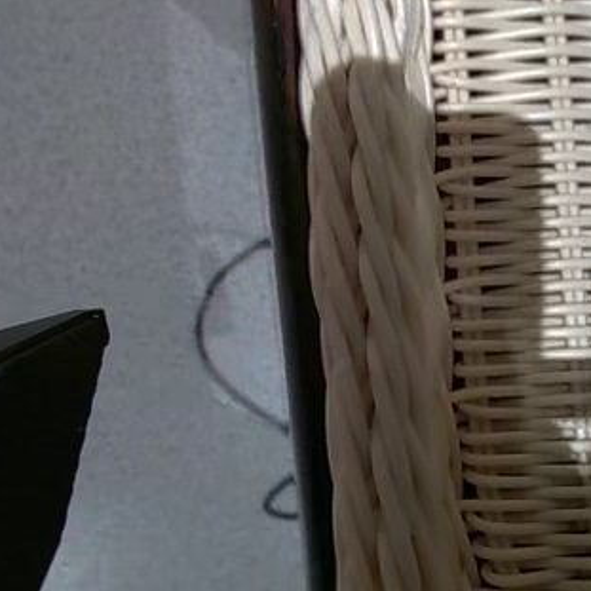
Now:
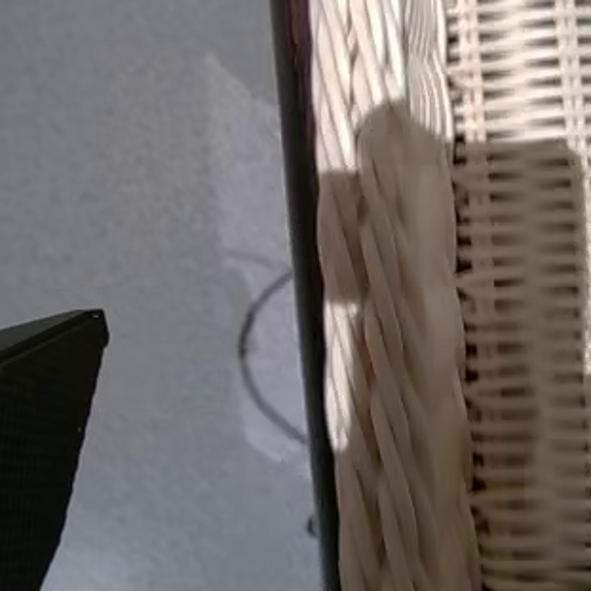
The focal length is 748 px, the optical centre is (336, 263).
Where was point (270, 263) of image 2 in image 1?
[237, 217]
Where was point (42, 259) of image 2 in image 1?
[0, 211]
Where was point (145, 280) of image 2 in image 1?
[107, 231]
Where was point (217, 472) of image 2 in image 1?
[184, 424]
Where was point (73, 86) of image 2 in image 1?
[28, 32]
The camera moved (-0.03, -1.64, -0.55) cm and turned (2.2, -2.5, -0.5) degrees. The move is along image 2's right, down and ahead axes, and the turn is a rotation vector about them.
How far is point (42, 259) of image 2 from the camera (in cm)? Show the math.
Same point in image 1: (0, 211)
Lens distortion: small
With the camera's turn undone = (0, 211) rotated by (-2.2, 2.5, 0.5) degrees = (39, 238)
Disparity in y = 238 − 259 = -21 px
Pixels from centre = 238 − 263 = -25 px
Depth = (focal length × move down − pixels from centre × move ahead) / disparity = (748 × (-1.64) − (-25) × (-0.55)) / (-21) = (-1226.72 − 13.75) / (-21) = -1240.47 / (-21) = 59.1 cm
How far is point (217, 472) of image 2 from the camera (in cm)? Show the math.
Same point in image 1: (184, 424)
Lens distortion: small
With the camera's turn undone = (184, 424) rotated by (-2.2, 2.5, 0.5) degrees = (215, 452)
Disparity in y = 452 − 472 = -20 px
Pixels from centre = 452 − 263 = 189 px
Depth = (focal length × move down − pixels from centre × move ahead) / disparity = (748 × (-1.64) − 189 × (-0.55)) / (-20) = (-1226.72 − (-103.95)) / (-20) = -1122.77 / (-20) = 56.1 cm
